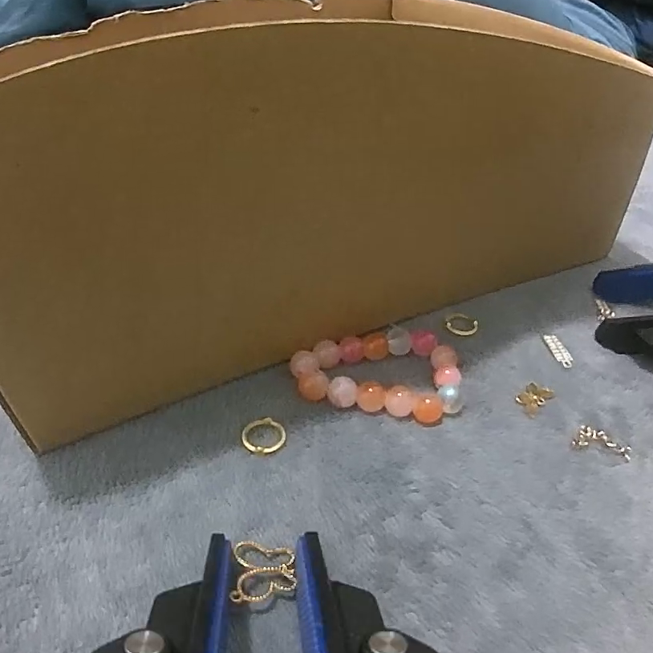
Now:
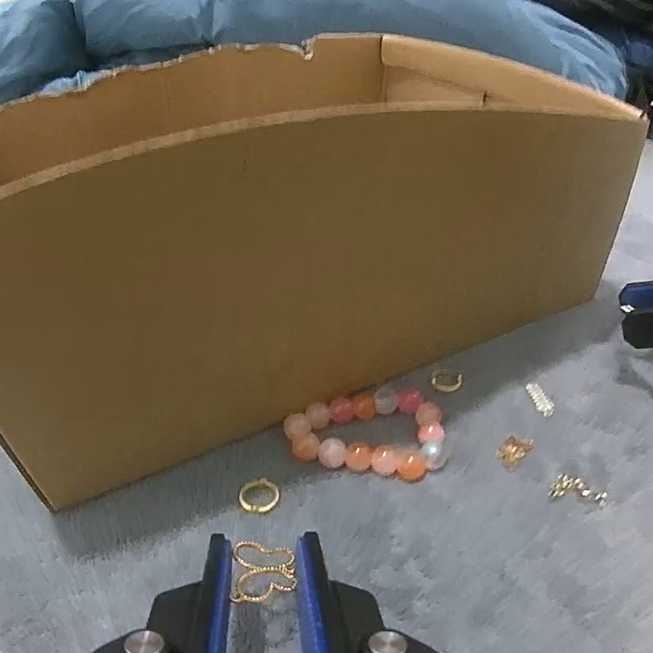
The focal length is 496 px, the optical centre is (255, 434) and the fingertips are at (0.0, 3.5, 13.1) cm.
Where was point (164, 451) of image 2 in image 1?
[159, 386]
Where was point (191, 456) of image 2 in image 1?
[189, 394]
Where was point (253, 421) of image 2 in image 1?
[256, 358]
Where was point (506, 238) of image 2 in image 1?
[529, 182]
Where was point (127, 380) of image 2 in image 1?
[121, 306]
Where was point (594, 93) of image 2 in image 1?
[612, 51]
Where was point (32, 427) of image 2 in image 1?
[16, 358]
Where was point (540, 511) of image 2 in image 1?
[563, 461]
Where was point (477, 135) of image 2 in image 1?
[495, 77]
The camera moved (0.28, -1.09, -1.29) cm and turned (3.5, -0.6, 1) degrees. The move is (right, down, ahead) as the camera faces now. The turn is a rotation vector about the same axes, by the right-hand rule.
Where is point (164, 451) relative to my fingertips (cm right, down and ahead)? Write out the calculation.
In image 1: (159, 386)
Lens distortion: small
With the camera's turn undone = (159, 386) rotated by (-3.5, 0.6, -1) degrees = (164, 418)
Disparity in y = 418 - 451 = -33 px
Pixels from centre = 418 - 434 = -16 px
Depth = (focal length · move down - pixels from centre · move ahead) / disparity = (496 · (-1.09) - (-16) · (-1.29)) / (-33) = (-540.64 - 20.64) / (-33) = -561.28 / (-33) = 17.0 cm
Right of the camera = (x - centre x) · depth / focal length = (164 - 255) · 17.0 / 496 = -3.1 cm
Down from the camera = (y - centre y) · depth / focal length = (451 - 434) · 17.0 / 496 = 0.6 cm
Offset = (right, down, depth) - fingertips = (-3.1, 0.6, 17.0) - (0.0, 3.5, 13.1) = (-3.1, -2.9, 3.9) cm
Between the fingers? no
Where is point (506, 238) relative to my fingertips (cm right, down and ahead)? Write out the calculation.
In image 1: (529, 182)
Lens distortion: too large to triangulate
Depth by eye ≈ 15.8 cm
Right of the camera ≈ 9.4 cm
Down from the camera ≈ -7.4 cm
Offset = (right, down, depth) - fingertips = (9.4, -7.4, 15.8) - (0.0, 3.5, 13.1) = (9.4, -10.9, 2.7) cm
Between the fingers? no
